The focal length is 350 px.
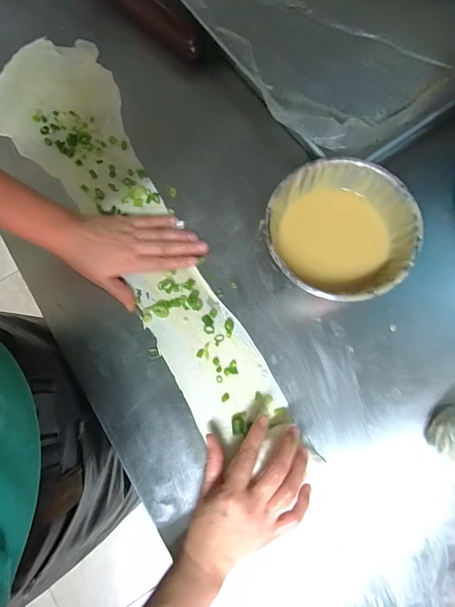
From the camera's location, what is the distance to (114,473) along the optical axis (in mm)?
514

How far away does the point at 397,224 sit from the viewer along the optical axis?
409 millimetres

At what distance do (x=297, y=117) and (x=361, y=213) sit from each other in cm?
14.1

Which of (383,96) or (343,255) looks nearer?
(343,255)

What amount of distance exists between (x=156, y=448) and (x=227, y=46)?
0.542m

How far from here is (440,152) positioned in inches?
20.47

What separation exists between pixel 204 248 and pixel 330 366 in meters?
0.214

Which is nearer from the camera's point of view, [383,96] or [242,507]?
[242,507]

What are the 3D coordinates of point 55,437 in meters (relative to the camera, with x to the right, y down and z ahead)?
(-0.160, 0.125, 0.329)

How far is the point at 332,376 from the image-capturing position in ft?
1.388

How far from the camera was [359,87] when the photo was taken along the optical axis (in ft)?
1.715

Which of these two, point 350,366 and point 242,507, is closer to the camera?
point 242,507

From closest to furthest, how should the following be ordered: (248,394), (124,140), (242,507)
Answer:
(242,507), (248,394), (124,140)

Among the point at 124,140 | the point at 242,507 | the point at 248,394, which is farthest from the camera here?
the point at 124,140

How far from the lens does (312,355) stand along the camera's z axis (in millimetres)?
429

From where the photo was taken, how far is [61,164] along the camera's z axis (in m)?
0.505

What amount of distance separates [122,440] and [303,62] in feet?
1.912

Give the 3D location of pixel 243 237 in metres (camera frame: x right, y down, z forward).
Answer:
(0.021, -0.087, 0.466)

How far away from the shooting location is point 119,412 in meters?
0.425

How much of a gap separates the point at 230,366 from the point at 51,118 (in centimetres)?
45.0

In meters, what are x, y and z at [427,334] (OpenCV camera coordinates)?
(0.244, 0.038, 0.429)

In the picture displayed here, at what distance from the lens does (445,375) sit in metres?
0.412

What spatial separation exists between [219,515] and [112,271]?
293 mm
